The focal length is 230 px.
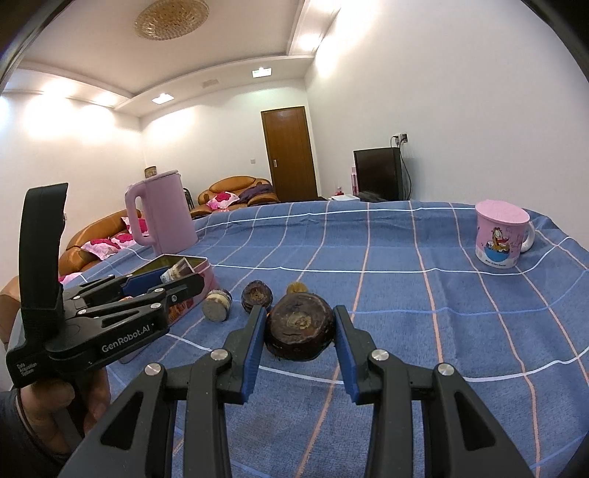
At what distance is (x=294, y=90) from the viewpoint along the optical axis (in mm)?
3736

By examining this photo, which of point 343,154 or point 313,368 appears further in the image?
point 343,154

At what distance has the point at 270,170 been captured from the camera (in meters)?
4.276

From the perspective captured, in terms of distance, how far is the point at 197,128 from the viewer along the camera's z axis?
12.160ft

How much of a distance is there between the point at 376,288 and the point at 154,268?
1.273ft

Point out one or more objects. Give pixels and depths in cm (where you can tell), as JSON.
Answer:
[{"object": "dark round mangosteen", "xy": [300, 327], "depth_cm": 10.2}, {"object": "table", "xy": [460, 313], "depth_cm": 19.1}, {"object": "pink cartoon mug", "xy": [501, 235]}]

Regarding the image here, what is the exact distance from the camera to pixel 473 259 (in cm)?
28.5

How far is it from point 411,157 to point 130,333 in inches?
70.77

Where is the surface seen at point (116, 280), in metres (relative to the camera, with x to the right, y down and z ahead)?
(-0.163, 0.025, 0.155)

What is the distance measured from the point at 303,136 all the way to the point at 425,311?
460.9cm

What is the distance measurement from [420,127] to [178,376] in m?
1.693

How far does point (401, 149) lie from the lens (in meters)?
1.511

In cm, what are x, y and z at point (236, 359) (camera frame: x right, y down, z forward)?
(-2.3, 4.0, 7.6)

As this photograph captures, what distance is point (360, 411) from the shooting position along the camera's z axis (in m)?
0.128

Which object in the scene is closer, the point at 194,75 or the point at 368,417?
the point at 368,417

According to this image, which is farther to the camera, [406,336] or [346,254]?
[346,254]

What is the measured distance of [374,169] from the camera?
176.0 centimetres

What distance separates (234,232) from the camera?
1.820 feet
